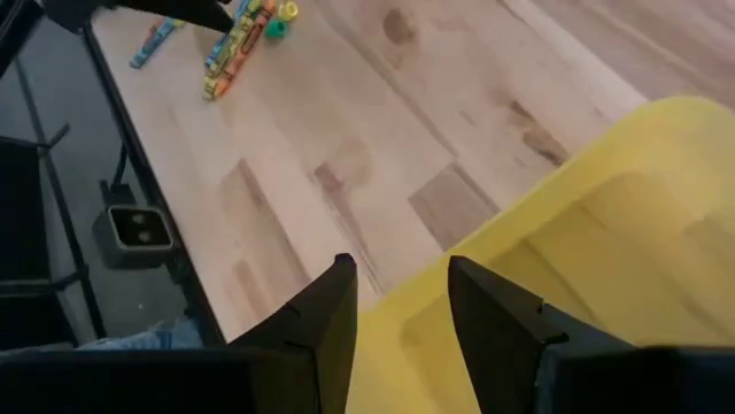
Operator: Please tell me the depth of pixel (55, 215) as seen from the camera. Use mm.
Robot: About 2021 millimetres.
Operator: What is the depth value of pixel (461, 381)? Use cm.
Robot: About 21.2 centimetres.
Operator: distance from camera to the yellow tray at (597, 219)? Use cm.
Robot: About 19.1 centimetres.
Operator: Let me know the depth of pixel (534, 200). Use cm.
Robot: About 20.5 centimetres.
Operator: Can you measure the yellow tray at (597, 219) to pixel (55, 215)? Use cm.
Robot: About 261.5 centimetres.
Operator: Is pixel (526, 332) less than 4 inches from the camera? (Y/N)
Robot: Y.
